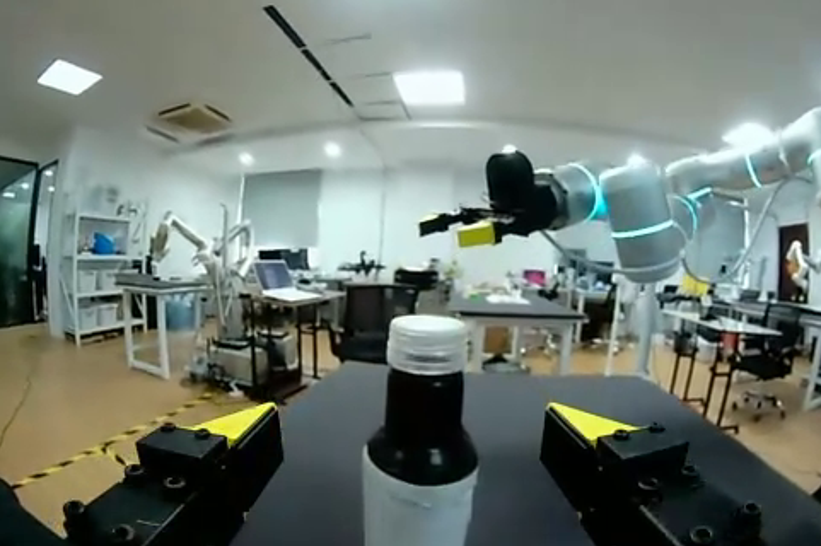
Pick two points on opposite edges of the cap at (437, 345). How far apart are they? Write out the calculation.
Real size ≈ 3.5 cm
Edges: (388, 342), (466, 348)
Size in pixels = √((466 - 388)² + (348 - 342)²) = 78 px
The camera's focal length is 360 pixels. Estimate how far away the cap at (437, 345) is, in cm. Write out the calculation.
Distance = focal length × real size / size in pixels = 360 × 3.5 / 78 = 16.2 cm
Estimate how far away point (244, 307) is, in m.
2.323
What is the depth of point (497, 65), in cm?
216.6
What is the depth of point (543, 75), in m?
2.209
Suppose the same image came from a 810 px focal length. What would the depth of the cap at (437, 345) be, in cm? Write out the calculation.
Distance = focal length × real size / size in pixels = 810 × 3.5 / 78 = 36.3 cm
